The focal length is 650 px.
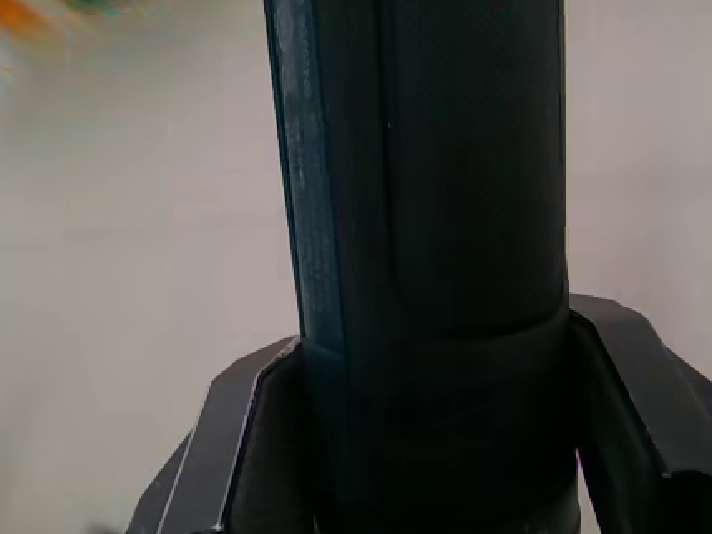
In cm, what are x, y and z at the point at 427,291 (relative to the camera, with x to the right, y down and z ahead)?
(0.8, 0.3, 6.9)

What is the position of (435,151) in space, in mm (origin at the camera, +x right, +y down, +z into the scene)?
(8, -12, 66)

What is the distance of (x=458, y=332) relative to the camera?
7.0cm

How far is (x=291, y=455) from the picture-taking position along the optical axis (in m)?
0.078

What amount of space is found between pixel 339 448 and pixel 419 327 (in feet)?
0.063

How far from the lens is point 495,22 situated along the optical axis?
0.064m

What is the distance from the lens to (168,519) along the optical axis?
6.0cm

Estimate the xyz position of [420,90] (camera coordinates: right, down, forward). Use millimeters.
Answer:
(6, -17, 65)

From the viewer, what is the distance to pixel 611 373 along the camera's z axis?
0.223 feet

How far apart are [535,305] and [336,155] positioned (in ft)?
0.090

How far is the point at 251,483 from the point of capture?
6.4 centimetres

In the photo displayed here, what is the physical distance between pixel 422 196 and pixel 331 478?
3.7cm

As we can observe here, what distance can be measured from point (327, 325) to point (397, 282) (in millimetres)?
10

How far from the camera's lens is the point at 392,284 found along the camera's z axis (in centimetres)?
7.0

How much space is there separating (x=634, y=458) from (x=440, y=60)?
43 millimetres

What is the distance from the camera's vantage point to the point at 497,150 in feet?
0.220

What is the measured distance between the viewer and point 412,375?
71 mm

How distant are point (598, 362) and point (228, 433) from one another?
4.1 cm
